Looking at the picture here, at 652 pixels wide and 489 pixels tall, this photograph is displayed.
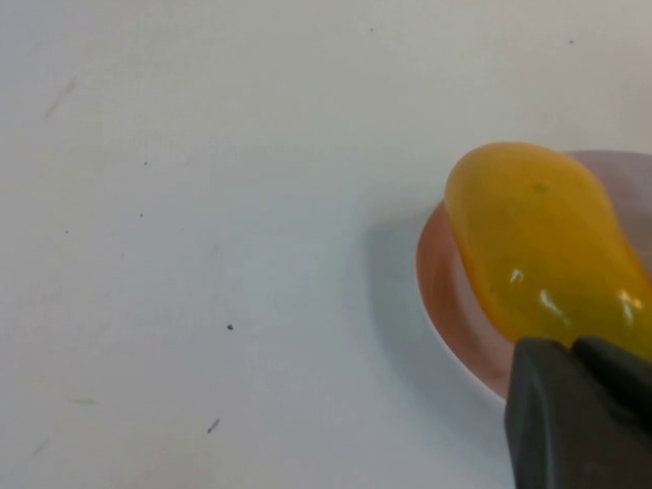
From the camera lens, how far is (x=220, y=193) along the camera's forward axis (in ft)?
1.175

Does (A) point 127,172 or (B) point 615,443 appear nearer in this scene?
(B) point 615,443

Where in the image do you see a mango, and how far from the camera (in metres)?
(543, 244), 0.223 metres

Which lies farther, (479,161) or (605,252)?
(479,161)

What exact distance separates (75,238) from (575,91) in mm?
329

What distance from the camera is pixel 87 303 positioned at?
0.973 feet

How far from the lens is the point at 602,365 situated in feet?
0.322

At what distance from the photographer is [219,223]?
13.28 inches

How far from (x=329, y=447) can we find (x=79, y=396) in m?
0.105

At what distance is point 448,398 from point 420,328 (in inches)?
1.47

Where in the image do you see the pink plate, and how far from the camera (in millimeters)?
[449, 307], 279 millimeters

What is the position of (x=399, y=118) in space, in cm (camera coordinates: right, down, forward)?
(4.8, -8.2, 41.0)

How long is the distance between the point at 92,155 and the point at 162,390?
7.70 inches

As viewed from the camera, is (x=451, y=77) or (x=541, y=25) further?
(x=541, y=25)

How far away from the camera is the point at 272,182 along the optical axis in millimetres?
364

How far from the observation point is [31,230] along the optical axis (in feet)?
1.117

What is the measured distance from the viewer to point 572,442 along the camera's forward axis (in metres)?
0.076

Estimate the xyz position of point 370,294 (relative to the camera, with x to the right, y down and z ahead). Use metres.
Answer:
(0.021, 0.024, 0.293)

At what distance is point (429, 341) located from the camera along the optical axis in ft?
0.886
